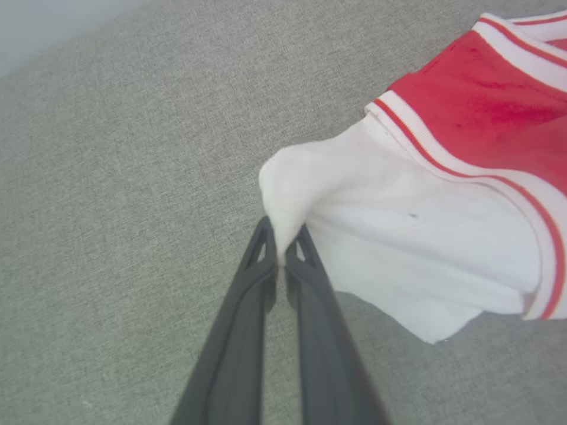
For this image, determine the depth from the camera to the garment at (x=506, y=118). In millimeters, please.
144 millimeters.
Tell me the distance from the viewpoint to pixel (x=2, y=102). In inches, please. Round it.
9 inches.
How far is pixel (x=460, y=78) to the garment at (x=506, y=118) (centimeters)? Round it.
3 centimeters.
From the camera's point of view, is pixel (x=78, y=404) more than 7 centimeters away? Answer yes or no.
Yes.
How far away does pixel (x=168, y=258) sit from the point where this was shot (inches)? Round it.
6 inches.
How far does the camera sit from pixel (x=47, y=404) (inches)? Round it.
6 inches.
